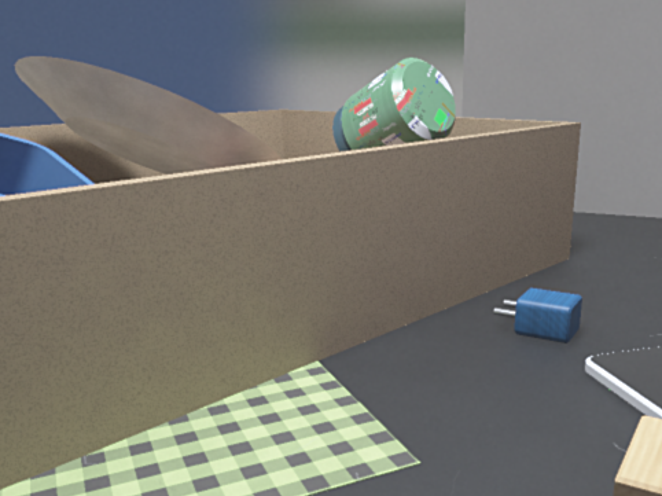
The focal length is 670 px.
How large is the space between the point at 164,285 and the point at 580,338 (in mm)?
263

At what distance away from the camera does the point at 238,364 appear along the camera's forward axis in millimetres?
362

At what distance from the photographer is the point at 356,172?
399 millimetres

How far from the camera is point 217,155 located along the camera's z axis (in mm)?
548

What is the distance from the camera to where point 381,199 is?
1.371ft

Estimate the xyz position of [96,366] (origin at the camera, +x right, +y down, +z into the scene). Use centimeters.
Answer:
(-10.5, 5.4, 30.6)

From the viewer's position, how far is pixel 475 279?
505mm

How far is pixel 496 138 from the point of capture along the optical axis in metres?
0.492

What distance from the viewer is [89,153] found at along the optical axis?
69.2 centimetres

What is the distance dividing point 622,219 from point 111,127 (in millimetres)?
552

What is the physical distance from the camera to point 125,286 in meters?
0.310

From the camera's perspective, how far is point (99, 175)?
702mm

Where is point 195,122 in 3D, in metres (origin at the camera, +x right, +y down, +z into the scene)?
(-0.099, -0.092, 0.512)

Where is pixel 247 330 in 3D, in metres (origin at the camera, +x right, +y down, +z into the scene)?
(-0.044, 0.045, 0.362)
